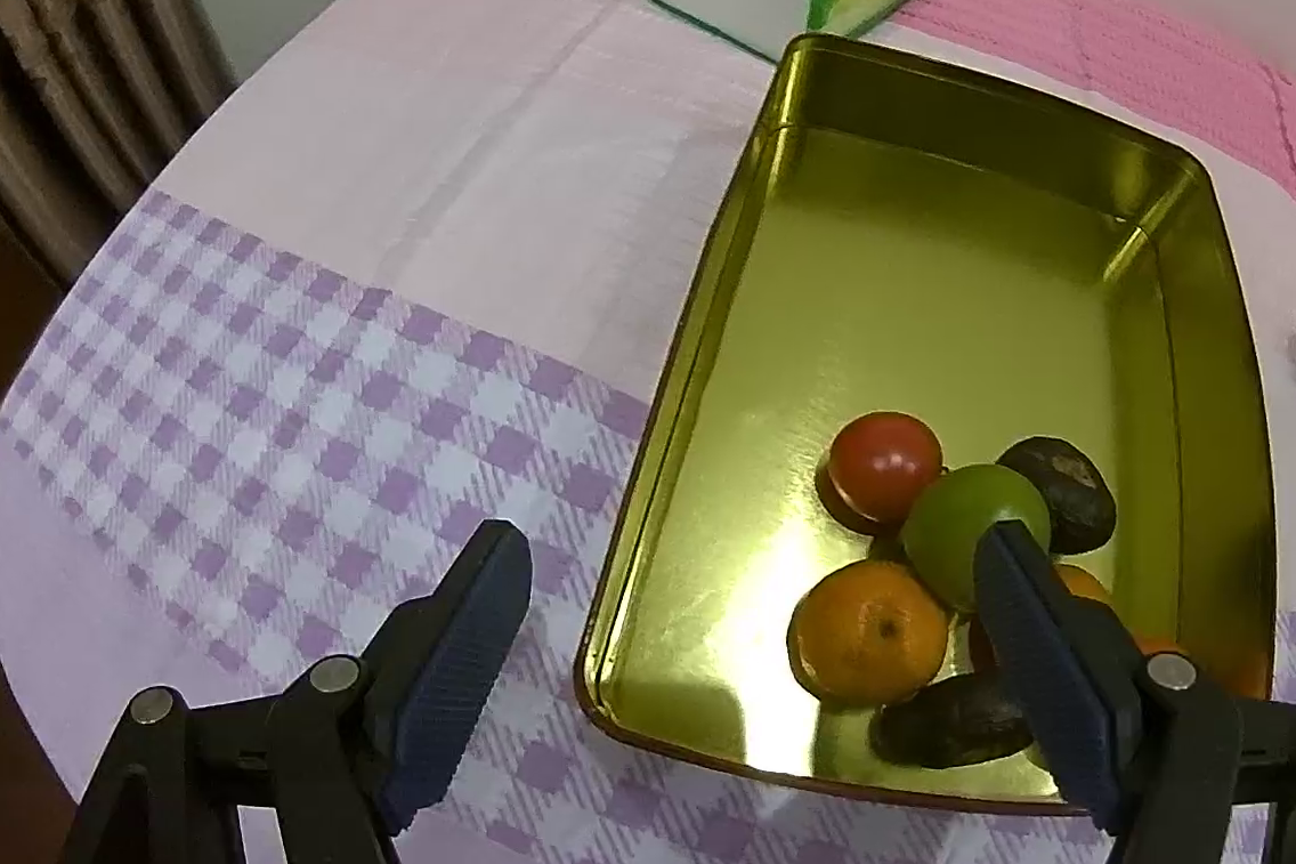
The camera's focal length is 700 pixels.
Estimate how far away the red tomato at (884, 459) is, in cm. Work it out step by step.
True span: about 3.1 cm
Edges: (846, 506), (918, 419)
Span in the image = sqrt((918 - 846)^2 + (506 - 419)^2) = 113 px
Distance = focal length * true span / span in the image = 700 * 3.1 / 113 = 19.2 cm
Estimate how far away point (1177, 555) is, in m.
0.200
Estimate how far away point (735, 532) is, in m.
0.195
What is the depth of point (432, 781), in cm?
6.6
